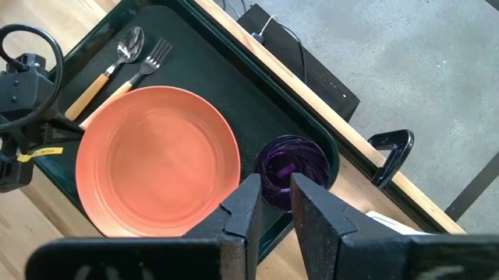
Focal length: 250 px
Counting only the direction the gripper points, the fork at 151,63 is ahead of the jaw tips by 342 millimeters.
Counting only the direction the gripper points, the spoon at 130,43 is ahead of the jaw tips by 347 millimeters.
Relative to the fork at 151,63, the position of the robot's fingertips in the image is lower.
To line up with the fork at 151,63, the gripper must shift left.
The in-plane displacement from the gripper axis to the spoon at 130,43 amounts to 216 millimeters to the left and 60 millimeters up.
